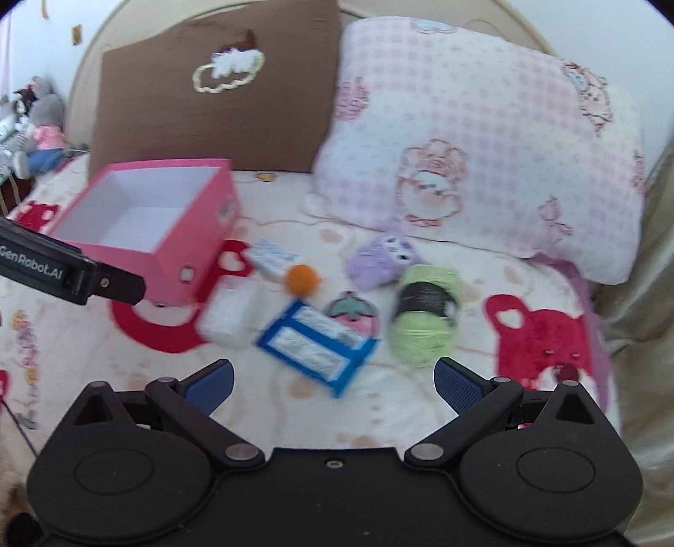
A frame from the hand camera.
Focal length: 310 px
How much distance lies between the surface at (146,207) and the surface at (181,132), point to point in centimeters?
16.3 centimetres
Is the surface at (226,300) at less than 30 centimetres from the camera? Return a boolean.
false
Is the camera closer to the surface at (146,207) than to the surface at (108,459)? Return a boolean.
false
